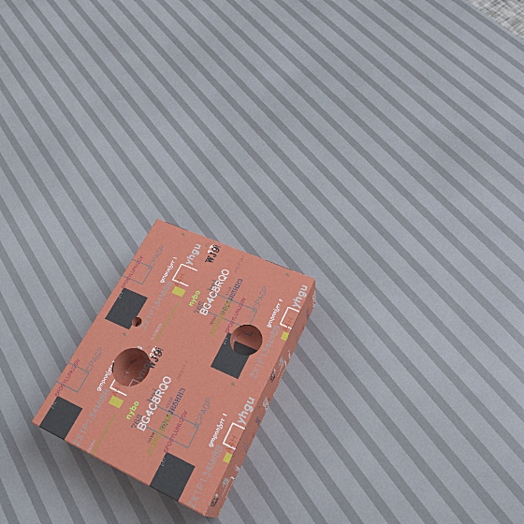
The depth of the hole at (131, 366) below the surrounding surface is 1.7 cm.
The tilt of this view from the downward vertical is 27 deg.
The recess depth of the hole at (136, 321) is 0.5 cm.
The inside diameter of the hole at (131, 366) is 1.7 cm.
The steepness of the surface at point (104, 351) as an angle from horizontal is 0 deg.
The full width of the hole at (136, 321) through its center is 0.4 cm.
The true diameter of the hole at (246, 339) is 1.4 cm.
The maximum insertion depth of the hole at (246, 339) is 0.9 cm.
